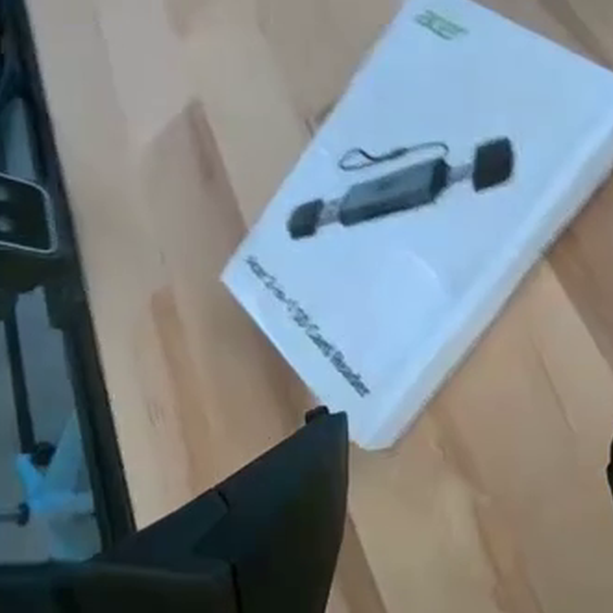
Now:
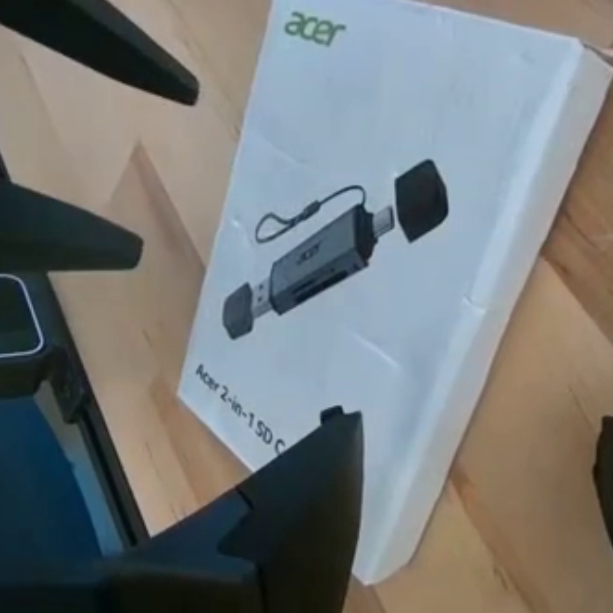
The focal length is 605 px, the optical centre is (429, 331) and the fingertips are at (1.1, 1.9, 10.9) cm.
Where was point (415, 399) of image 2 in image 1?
[441, 310]
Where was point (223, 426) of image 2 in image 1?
[260, 308]
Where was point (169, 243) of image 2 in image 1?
[206, 177]
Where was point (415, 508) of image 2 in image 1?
[408, 404]
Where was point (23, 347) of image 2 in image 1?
[38, 245]
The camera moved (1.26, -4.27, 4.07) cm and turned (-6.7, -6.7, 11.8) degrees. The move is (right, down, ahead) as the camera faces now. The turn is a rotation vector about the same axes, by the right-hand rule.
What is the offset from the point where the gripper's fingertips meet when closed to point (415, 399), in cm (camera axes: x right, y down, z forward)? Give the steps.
Match in image 1: (441, 310)
Lens distortion: small
Corrected for the turn = (441, 310) rotated by (6.7, 6.7, -11.8) degrees = (500, 229)
Parallax in y = 229 - 399 = -170 px
Pixels from centre = 229 - 331 = -102 px
Depth = (focal length × move down - pixels from centre × move ahead) / parallax = (605 × (-4.27) - (-102) × 4.07) / (-170) = (-2583.35 - (-415.14)) / (-170) = -2168.21 / (-170) = 12.8 cm
Right of the camera = (x - centre x) × depth / focal length = (415 - 429) × 12.8 / 605 = -0.3 cm
Down from the camera = (y - centre y) × depth / focal length = (399 - 331) × 12.8 / 605 = 1.4 cm
From the fingertips = (right, down, depth) - fingertips = (-0.3, 1.4, 12.8) - (1.1, 1.9, 10.9) = (-1.4, -0.5, 1.9) cm
Is that point where the fingertips would close? no
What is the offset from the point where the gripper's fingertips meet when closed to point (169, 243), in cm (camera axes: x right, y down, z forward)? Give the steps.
Match in image 1: (206, 177)
Lens distortion: small
Corrected for the turn = (206, 177) rotated by (6.7, 6.7, -11.8) degrees = (244, 149)
Parallax in y = 149 - 243 = -94 px
Pixels from centre = 149 - 331 = -182 px
Depth = (focal length × move down - pixels from centre × move ahead) / parallax = (605 × (-4.27) - (-182) × 4.07) / (-94) = (-2583.35 - (-740.74)) / (-94) = -1842.61 / (-94) = 19.6 cm
Right of the camera = (x - centre x) × depth / focal length = (169 - 429) × 19.6 / 605 = -8.4 cm
Down from the camera = (y - centre y) × depth / focal length = (243 - 331) × 19.6 / 605 = -2.9 cm
From the fingertips = (right, down, depth) - fingertips = (-8.4, -2.9, 19.6) - (1.1, 1.9, 10.9) = (-9.5, -4.8, 8.7) cm
Is that point where the fingertips would close? no
